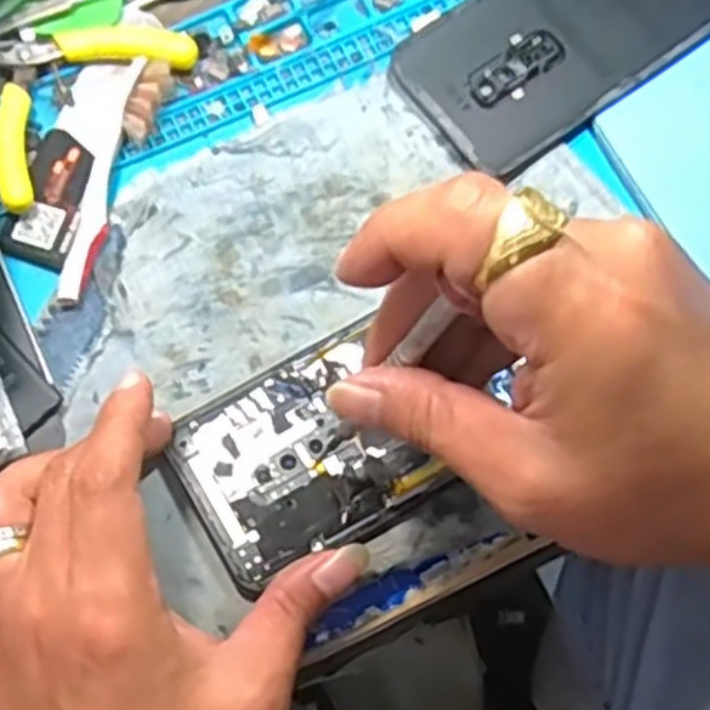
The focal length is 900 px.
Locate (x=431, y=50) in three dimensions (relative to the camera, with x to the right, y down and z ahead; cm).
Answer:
(3.0, -12.2, 39.0)

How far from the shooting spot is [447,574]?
0.335 metres

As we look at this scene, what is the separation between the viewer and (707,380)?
0.219 metres

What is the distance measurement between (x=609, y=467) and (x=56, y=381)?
8.43 inches

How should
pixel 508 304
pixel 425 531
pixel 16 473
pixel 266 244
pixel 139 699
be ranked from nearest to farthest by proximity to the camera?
pixel 508 304
pixel 139 699
pixel 16 473
pixel 425 531
pixel 266 244

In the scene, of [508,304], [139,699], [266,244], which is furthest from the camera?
[266,244]

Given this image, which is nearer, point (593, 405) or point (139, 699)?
point (593, 405)

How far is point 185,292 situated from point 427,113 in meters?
0.124

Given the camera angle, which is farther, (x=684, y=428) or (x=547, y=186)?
(x=547, y=186)

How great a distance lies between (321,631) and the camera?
1.062 ft

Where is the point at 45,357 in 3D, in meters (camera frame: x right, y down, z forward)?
(-0.121, 0.002, 0.344)

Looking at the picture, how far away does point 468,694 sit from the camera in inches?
42.54

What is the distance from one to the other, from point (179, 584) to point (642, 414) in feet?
0.591

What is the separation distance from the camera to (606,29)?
404mm

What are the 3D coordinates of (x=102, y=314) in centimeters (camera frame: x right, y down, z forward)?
(-10.0, -1.5, 35.4)

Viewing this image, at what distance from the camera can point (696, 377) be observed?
217 mm

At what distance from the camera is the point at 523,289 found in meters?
0.209

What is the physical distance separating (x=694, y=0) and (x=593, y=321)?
0.262 m

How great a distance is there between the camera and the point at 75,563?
10.35 inches

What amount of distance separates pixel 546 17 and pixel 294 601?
26.6 centimetres

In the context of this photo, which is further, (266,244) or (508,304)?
(266,244)

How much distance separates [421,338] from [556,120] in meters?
0.173

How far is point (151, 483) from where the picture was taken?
0.332m
